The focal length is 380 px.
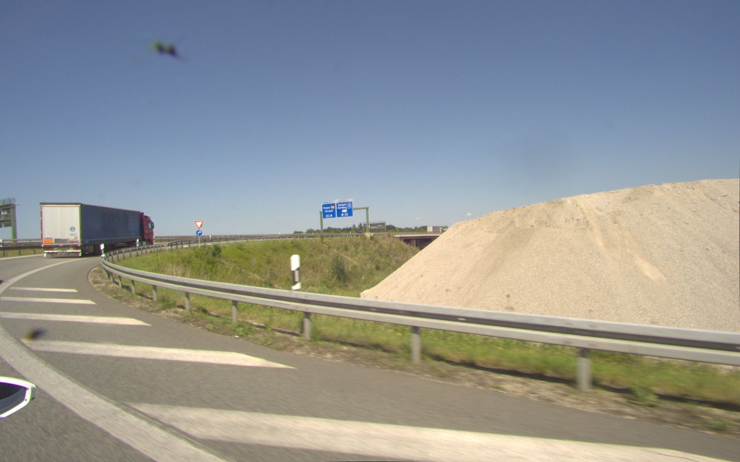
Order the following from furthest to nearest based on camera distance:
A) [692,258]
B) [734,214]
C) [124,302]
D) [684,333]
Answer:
[734,214], [692,258], [684,333], [124,302]

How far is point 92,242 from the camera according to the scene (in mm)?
30202

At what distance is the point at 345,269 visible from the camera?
66815 millimetres

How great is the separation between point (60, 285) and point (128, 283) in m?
2.18

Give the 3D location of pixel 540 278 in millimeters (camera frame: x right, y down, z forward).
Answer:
(11277, 2562, 25143)

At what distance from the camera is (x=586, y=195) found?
3101cm

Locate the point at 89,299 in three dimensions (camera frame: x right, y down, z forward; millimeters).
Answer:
(-7512, 1586, 10124)

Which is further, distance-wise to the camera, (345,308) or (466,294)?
(345,308)

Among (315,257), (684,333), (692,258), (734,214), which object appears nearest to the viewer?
(684,333)

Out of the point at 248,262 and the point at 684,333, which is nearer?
the point at 684,333

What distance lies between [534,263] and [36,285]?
2653cm

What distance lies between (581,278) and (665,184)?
13.3 metres

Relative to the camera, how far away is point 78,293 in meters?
11.2

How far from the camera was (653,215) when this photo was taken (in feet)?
89.9

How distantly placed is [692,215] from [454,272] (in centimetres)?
1696

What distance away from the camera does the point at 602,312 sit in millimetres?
21700

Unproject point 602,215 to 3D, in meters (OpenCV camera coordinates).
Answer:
(17.52, -1.67, 28.57)

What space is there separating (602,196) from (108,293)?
33.3m

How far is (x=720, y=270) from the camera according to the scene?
22342 mm

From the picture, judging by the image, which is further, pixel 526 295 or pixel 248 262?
pixel 248 262

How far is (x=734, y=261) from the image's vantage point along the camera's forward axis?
74.5ft

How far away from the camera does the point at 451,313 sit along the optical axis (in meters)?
26.2

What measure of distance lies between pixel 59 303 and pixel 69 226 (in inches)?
942
